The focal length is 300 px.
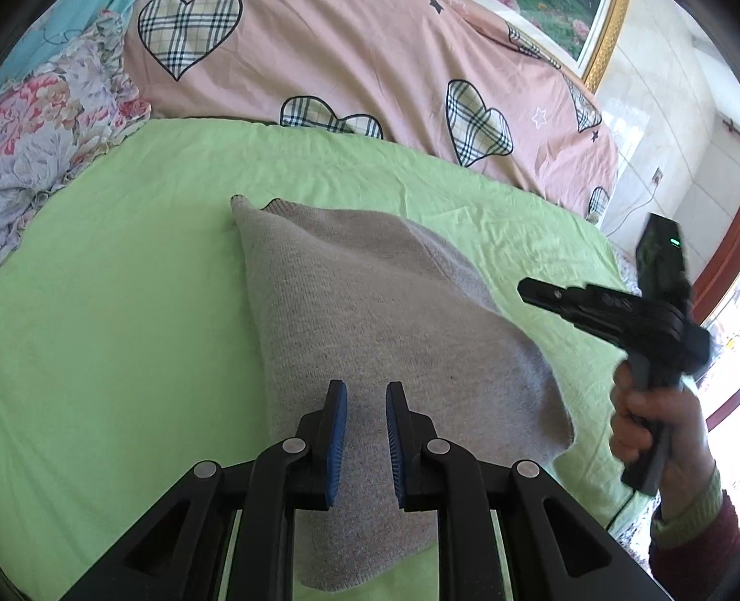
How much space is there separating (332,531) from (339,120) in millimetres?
574

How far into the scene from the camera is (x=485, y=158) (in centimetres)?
59.2

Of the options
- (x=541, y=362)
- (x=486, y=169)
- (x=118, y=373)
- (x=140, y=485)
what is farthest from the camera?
(x=486, y=169)

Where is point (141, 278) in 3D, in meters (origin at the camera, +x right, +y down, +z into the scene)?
(-0.203, -0.023, 0.205)

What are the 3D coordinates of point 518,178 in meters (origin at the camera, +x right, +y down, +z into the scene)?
(0.368, -0.306, 0.623)

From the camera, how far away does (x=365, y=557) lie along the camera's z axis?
0.101m

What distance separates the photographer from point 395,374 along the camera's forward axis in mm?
167

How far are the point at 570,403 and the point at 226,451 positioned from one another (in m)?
0.349

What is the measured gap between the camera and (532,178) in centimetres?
62.3

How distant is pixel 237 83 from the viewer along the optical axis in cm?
36.5

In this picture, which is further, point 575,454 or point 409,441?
point 575,454

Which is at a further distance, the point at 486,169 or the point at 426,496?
the point at 486,169

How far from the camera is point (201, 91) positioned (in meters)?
0.350

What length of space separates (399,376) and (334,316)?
0.053 m

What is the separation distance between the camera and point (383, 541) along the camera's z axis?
10.8 cm

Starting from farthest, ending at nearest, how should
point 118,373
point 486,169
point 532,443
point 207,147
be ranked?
point 486,169
point 207,147
point 532,443
point 118,373

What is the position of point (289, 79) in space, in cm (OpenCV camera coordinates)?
(-13.3, -37.5, 38.2)

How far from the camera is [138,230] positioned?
0.233 meters

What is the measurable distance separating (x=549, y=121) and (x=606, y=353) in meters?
0.590

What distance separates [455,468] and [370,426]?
8.1 centimetres

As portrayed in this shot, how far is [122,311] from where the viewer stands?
7.00 inches

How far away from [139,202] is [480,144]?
0.645 meters

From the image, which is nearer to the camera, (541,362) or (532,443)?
(532,443)
